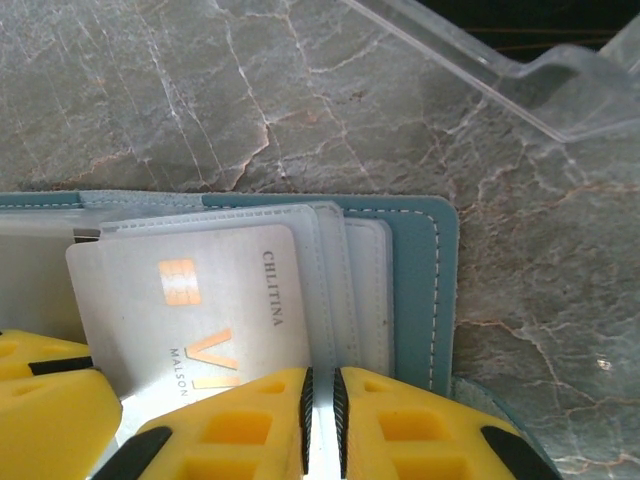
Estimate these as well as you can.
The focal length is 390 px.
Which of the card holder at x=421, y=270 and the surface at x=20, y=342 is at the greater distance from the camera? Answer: the surface at x=20, y=342
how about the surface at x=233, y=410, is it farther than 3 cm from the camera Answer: yes
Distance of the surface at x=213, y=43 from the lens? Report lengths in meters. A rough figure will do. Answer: 0.09 m
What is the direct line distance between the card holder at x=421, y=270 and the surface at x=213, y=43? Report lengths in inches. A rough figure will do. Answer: 3 in
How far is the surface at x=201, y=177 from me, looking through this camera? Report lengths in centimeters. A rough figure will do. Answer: 10 cm
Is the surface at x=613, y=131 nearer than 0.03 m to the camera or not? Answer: no
